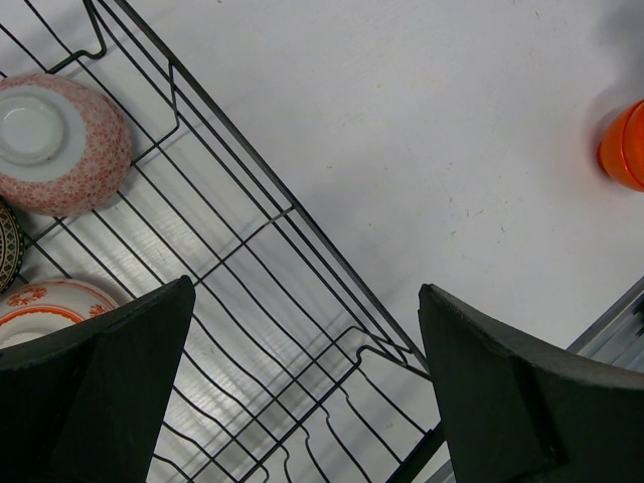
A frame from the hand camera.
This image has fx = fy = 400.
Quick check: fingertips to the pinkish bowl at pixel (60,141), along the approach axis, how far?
153mm
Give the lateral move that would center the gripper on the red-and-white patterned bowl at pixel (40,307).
left by 205mm
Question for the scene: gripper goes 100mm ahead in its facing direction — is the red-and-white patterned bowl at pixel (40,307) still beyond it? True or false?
false
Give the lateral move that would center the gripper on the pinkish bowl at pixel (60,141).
left by 184mm
